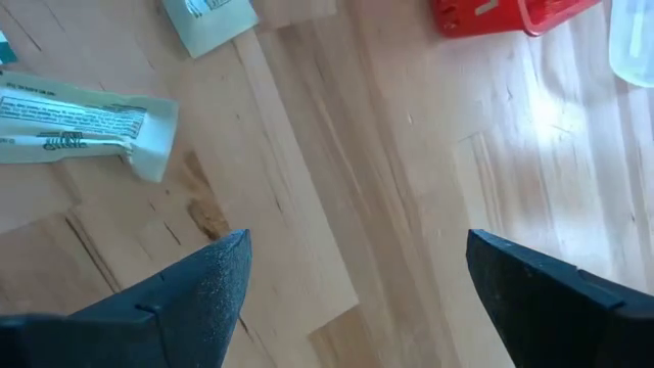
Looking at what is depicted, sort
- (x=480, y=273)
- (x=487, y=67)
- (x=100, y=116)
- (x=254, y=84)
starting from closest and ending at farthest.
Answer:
1. (x=480, y=273)
2. (x=100, y=116)
3. (x=254, y=84)
4. (x=487, y=67)

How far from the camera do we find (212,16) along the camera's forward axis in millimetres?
138

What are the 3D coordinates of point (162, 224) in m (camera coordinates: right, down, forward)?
(-0.070, 0.016, 0.138)

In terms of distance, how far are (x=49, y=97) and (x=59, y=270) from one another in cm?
6.4

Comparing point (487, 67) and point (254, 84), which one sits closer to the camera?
point (254, 84)

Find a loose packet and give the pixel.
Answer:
(83, 125)

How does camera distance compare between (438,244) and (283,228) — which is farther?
(438,244)

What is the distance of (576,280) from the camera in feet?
0.230

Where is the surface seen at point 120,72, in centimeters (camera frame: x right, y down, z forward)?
(-8.2, -4.4, 12.8)

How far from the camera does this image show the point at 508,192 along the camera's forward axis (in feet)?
0.722

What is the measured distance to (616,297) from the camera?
6.3 centimetres

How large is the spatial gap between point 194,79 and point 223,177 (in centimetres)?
4.3

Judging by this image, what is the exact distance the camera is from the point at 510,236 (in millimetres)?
224

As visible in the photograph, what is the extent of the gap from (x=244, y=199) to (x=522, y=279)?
0.112 metres

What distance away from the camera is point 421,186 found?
0.191 meters

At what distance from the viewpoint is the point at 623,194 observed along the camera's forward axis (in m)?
0.277

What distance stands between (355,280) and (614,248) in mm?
248

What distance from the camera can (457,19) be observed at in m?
0.174
